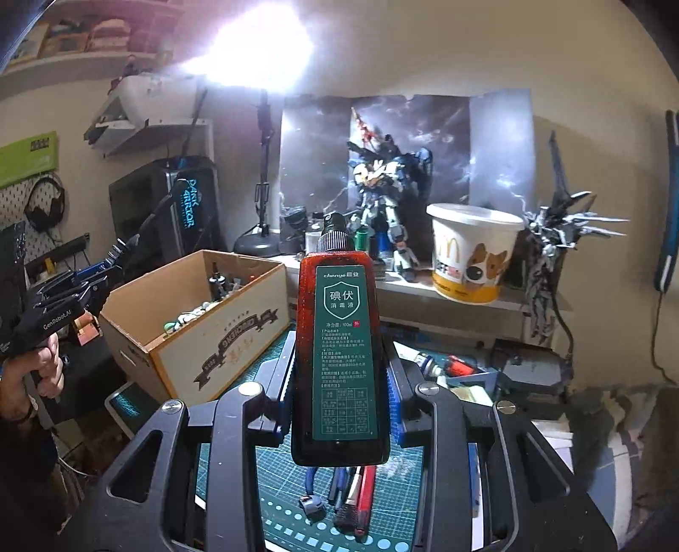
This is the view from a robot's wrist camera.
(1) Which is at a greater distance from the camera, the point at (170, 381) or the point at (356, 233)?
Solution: point at (356, 233)
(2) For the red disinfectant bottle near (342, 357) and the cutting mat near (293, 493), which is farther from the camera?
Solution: cutting mat
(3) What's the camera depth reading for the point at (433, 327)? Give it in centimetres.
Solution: 54.7
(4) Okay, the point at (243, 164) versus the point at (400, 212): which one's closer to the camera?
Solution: point at (400, 212)
